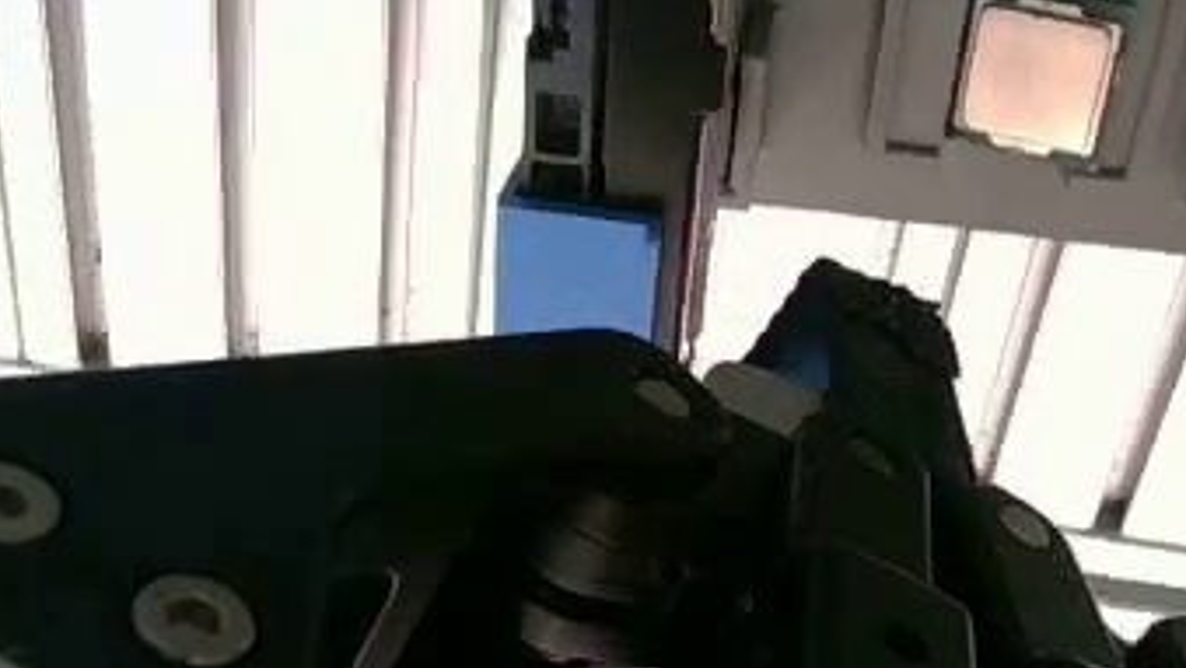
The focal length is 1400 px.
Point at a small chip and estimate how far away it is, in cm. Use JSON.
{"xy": [1040, 57], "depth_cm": 30.2}
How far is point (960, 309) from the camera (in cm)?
35.5
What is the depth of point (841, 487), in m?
0.114
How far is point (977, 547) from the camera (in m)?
0.123
